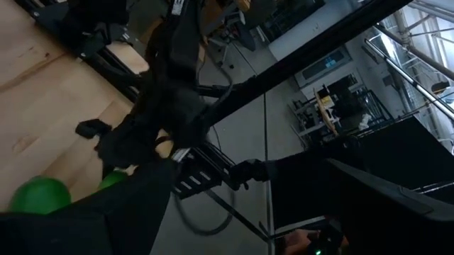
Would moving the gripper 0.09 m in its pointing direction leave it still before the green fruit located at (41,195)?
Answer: yes
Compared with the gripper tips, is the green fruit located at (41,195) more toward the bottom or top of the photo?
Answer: bottom
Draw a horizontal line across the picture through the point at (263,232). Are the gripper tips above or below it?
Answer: above
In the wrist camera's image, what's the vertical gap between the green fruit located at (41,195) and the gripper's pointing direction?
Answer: down by 0.140 m
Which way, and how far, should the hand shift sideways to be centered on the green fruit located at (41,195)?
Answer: left by 0.271 m
